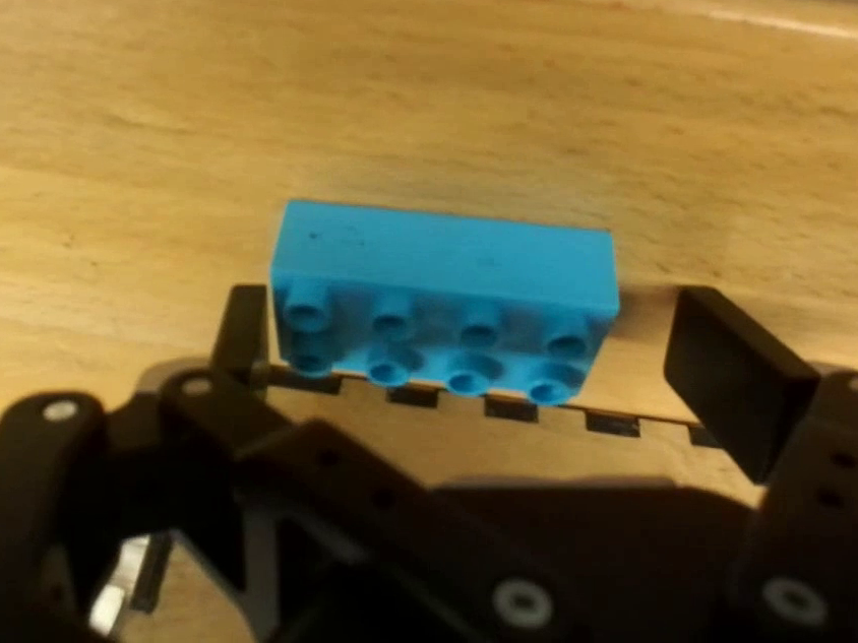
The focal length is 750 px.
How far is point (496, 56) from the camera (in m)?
0.12
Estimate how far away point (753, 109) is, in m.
0.12
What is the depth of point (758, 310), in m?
0.15
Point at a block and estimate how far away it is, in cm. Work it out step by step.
Location: (448, 263)
Edges: (269, 285), (614, 322)
Size in the image = sqrt((614 - 269)^2 + (322 - 285)^2) = 347 px
Actual size: about 6.3 cm
Distance = focal length * actual size / size in the image = 750 * 6.3 / 347 = 13.6 cm
